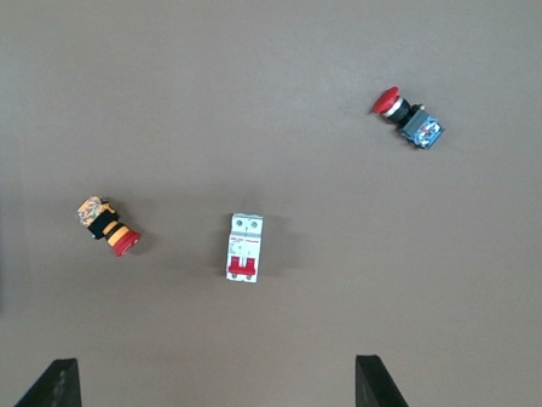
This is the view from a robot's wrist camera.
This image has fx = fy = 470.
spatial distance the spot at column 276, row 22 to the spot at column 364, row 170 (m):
0.21
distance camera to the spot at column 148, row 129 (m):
0.57
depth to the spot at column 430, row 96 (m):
0.57
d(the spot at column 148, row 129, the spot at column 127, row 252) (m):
0.16
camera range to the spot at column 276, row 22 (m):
0.55
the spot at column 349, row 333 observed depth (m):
0.61
